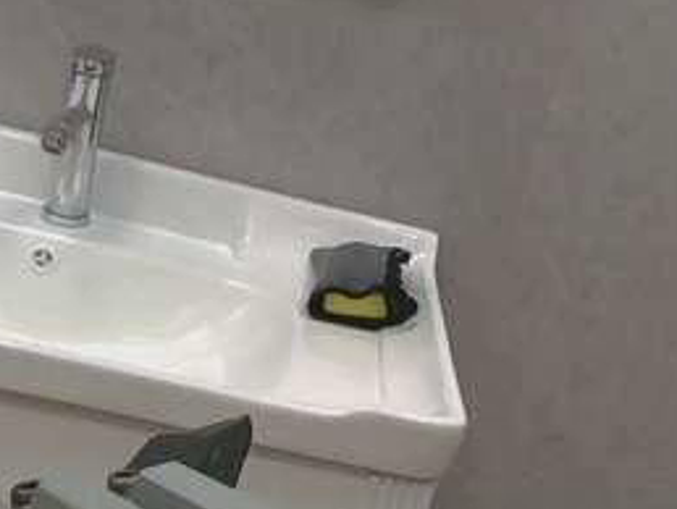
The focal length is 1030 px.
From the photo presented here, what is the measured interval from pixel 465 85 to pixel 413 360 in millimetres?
376

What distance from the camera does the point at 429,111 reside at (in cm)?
115.9

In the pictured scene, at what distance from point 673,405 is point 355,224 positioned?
46.5 centimetres

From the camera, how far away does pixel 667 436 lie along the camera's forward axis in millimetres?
1270

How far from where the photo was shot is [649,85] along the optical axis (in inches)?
45.06

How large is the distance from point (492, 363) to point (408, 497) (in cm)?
49.8

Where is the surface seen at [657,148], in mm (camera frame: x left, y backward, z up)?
(-374, -1165, 125)

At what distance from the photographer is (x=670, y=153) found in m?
1.17

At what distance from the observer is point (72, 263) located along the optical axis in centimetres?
108.4

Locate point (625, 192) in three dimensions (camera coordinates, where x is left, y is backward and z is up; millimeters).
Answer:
(-340, -1182, 73)

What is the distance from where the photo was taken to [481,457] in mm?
1276

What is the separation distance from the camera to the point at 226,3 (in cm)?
112.9

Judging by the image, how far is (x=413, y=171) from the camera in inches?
46.45

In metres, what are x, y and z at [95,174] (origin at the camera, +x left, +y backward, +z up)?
(0.265, -1.160, 0.090)

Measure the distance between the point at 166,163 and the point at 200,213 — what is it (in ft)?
0.24

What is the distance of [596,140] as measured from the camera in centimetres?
116.5
